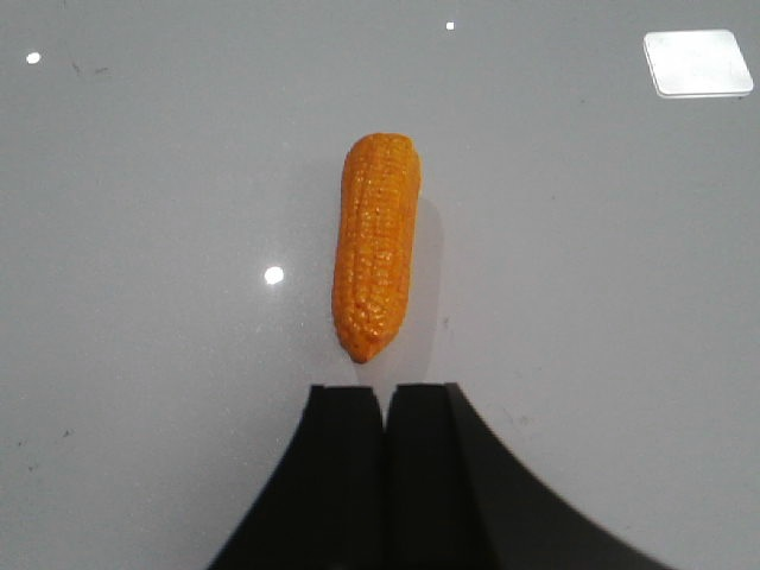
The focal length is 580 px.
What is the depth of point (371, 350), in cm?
28.3
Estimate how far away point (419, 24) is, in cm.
44.6
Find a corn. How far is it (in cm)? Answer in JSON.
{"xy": [381, 169], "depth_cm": 31.4}
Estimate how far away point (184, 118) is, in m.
0.411
